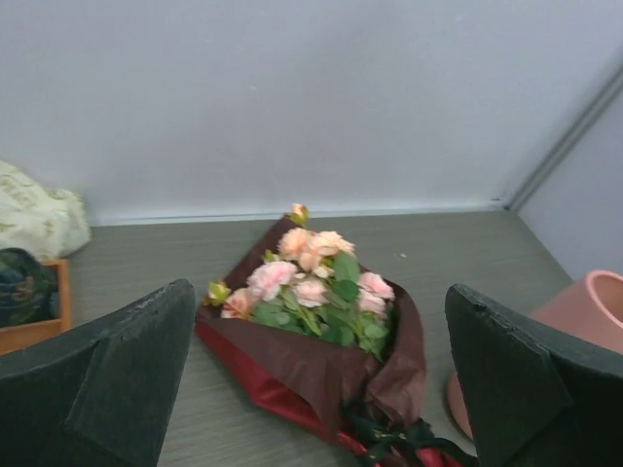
Q1. Suppose something hits the salmon-pink vase on the side next to the peach rose at (x=272, y=276). Does the salmon-pink vase move right or left in the image?
A1. right

Q2. Told to pick the object farther left in the photo, which should the robot choose: the peach rose at (x=272, y=276) or the salmon-pink vase?
A2. the peach rose

